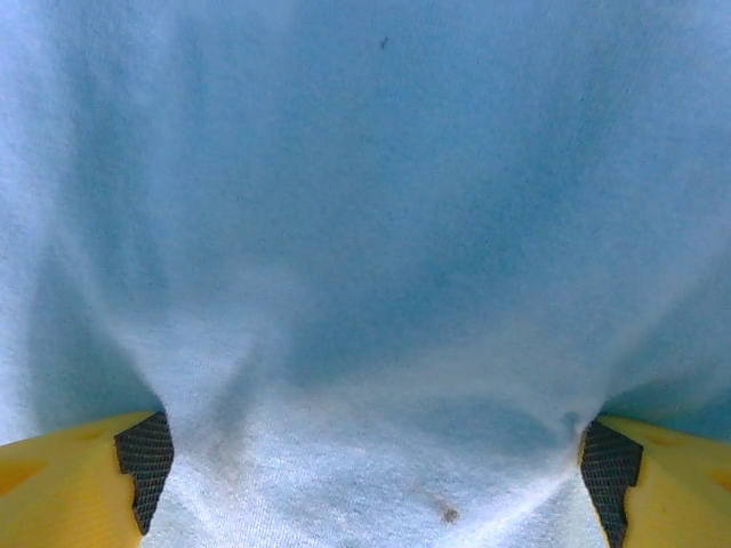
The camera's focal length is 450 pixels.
So is the point at (x=134, y=244) further from the camera than 70 millimetres, would you say?
=> yes
Compute the depth of the point at (x=401, y=494) in camera coordinates.
=> From where the picture was taken, the point at (x=401, y=494) is about 107 millimetres away.
What's the camera depth reading for the point at (x=448, y=273)?
=> As far as I can tell, the point at (x=448, y=273) is 96 millimetres from the camera.
Can you tell if the point at (x=563, y=117) is more than 70 millimetres away from the camera?
=> yes
how far away is the point at (x=480, y=346) from the camera in this shot
=> The estimated depth of the point at (x=480, y=346) from the camera is 98 millimetres.
the depth at the point at (x=363, y=152)?
=> The depth of the point at (x=363, y=152) is 94 millimetres.
i need the depth for the point at (x=466, y=268)
=> The scene depth at the point at (x=466, y=268) is 95 millimetres.
